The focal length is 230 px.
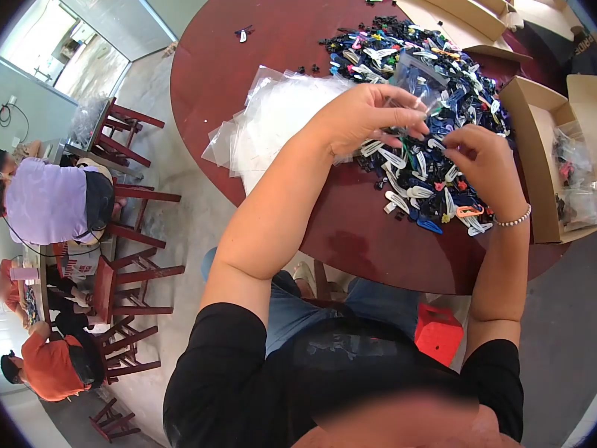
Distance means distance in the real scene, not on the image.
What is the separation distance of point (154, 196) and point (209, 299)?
1.209 meters

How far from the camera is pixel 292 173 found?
25.0 centimetres

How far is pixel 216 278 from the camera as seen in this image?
11.04 inches

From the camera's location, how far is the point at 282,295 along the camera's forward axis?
0.644 m

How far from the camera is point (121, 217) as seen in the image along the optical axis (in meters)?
1.269

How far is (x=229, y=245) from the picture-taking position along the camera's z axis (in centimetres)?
28.2

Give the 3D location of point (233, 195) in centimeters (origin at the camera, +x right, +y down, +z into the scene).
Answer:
(-10.4, -4.5, 35.2)

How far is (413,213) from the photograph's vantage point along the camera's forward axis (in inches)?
12.03

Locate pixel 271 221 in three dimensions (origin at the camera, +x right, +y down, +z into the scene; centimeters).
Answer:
(-3.1, -0.3, 26.3)

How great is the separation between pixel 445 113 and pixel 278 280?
72.6 cm

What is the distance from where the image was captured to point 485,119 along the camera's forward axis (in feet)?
0.888

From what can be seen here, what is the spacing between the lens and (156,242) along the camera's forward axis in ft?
4.273

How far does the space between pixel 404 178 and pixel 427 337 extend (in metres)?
0.819

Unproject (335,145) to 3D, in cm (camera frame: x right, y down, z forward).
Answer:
(4.0, -8.6, 24.1)

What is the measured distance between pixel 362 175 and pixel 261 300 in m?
0.227

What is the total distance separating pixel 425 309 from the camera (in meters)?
0.948
